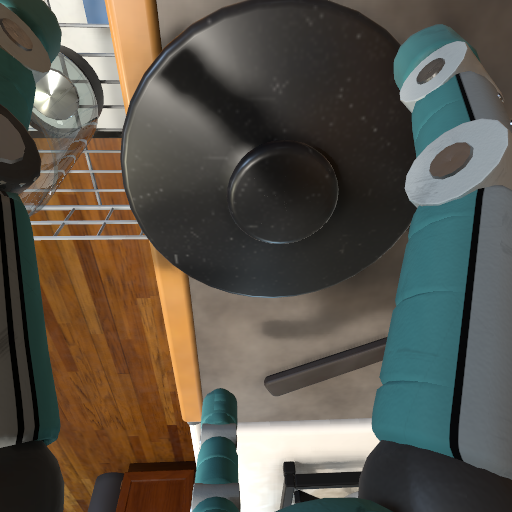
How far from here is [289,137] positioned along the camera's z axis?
0.156 metres

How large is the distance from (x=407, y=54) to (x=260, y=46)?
63 mm

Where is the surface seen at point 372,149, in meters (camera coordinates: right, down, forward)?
(0.052, -0.047, 0.164)

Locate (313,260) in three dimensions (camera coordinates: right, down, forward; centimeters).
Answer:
(3.1, 0.2, 20.0)

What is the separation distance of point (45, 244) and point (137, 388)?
0.888 m

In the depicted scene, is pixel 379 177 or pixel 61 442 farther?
pixel 61 442

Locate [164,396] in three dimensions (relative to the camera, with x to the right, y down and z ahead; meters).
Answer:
(-0.466, 0.715, 1.872)

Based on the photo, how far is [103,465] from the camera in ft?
7.485

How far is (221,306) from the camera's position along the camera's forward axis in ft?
0.827

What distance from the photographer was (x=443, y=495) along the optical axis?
38 millimetres

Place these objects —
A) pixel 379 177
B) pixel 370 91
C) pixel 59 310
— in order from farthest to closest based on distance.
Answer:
1. pixel 59 310
2. pixel 379 177
3. pixel 370 91

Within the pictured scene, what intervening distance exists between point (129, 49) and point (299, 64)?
0.074 m

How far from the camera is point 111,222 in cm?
53.2

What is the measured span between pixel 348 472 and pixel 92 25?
566 millimetres

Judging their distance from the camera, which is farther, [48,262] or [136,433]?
[136,433]

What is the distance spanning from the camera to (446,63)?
79 mm

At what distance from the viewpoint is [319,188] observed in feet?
0.523

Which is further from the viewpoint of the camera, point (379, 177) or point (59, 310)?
point (59, 310)

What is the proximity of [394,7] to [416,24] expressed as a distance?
0.013 m

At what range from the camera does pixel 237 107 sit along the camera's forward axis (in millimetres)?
150

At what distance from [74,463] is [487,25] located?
277.6cm

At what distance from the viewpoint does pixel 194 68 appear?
0.465 feet

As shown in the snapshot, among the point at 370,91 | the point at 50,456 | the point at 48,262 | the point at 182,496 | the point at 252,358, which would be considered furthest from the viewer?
the point at 182,496
